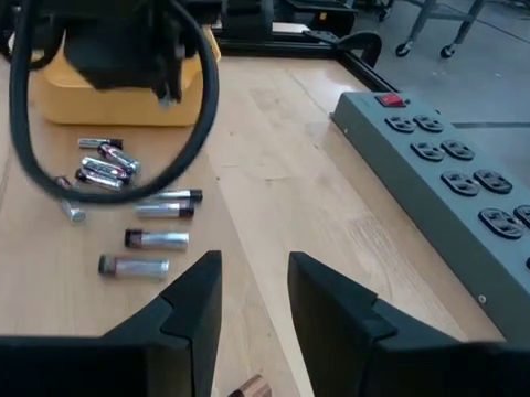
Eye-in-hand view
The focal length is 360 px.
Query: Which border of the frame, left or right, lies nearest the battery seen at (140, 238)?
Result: left
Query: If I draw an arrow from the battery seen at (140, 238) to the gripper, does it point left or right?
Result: right
